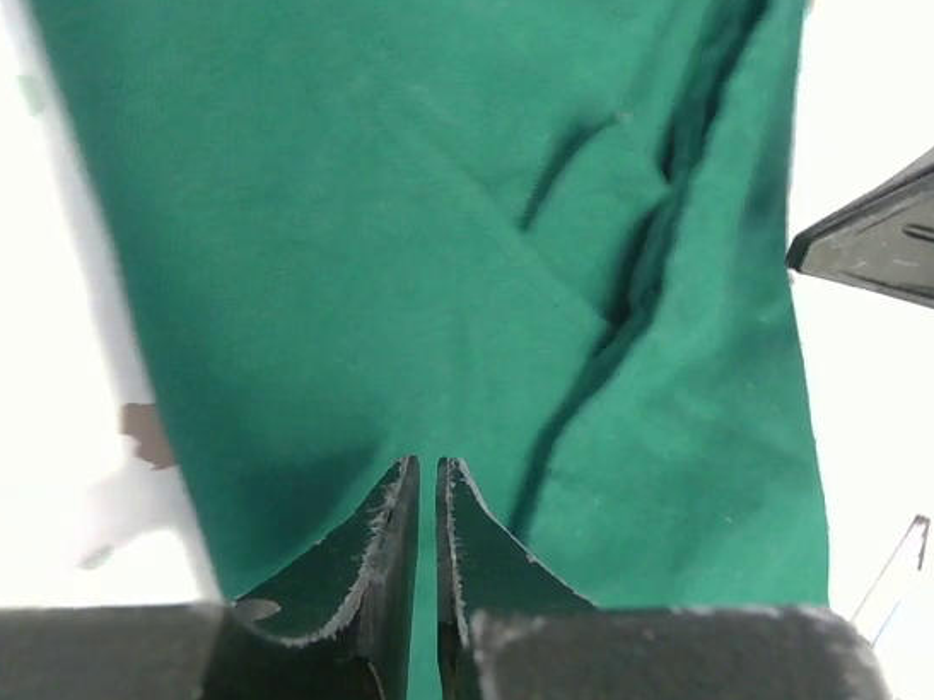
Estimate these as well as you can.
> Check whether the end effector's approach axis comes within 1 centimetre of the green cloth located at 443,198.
No
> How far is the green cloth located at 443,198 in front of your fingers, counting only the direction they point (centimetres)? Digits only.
6.1
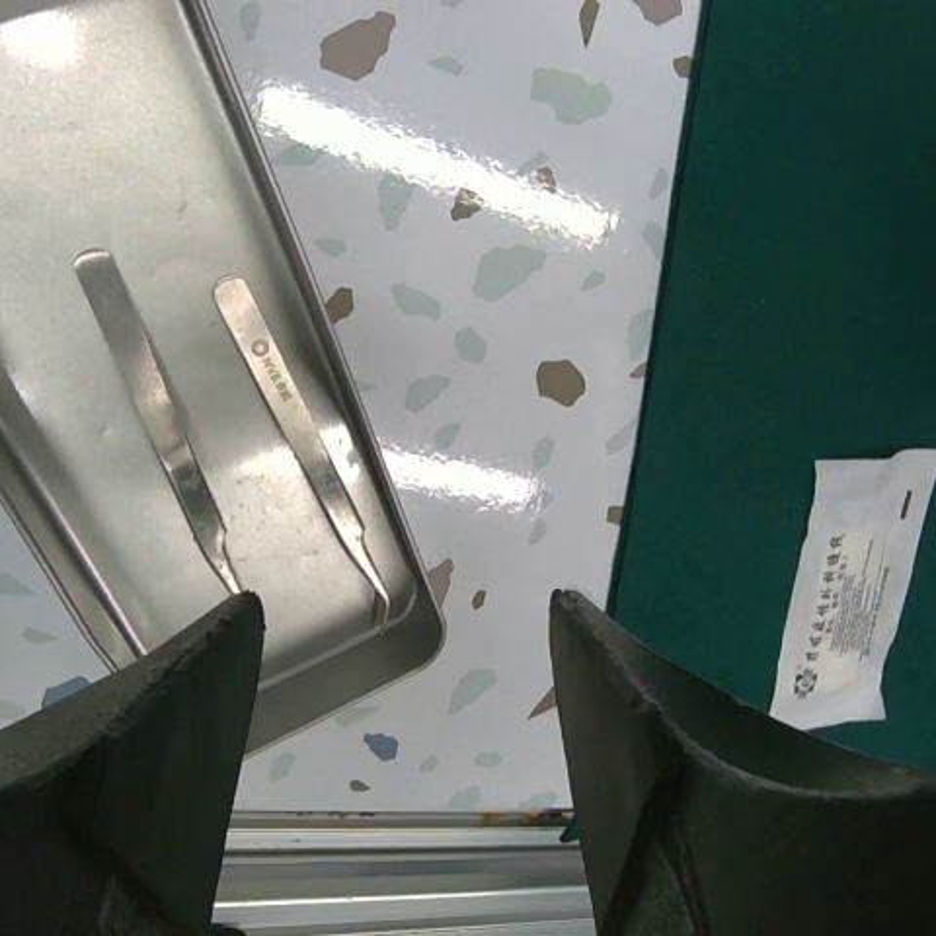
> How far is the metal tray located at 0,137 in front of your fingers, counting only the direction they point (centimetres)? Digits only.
9.7
